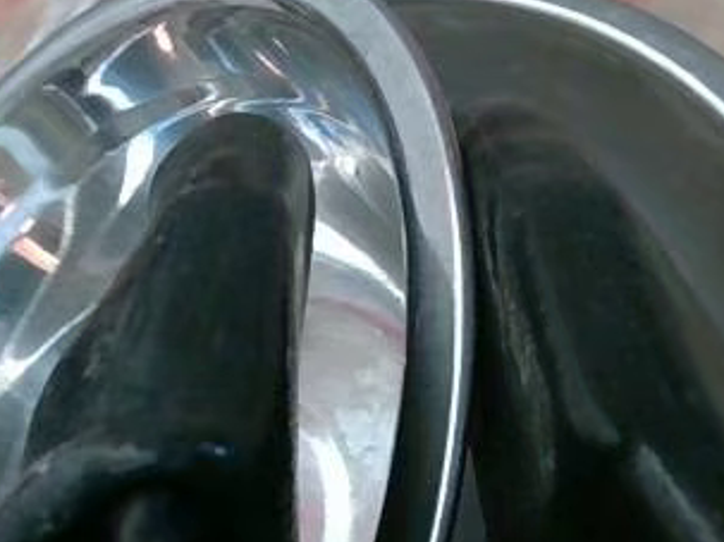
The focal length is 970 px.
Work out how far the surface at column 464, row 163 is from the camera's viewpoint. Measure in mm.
97 mm or so.
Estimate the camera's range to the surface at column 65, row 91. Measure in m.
I'd estimate 0.159 m.
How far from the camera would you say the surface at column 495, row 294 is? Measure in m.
Around 0.075 m.
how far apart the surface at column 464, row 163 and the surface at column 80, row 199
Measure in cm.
Estimated: 9.1 cm.
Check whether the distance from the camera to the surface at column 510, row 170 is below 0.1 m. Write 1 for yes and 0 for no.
1
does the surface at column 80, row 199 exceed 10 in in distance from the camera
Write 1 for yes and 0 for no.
0
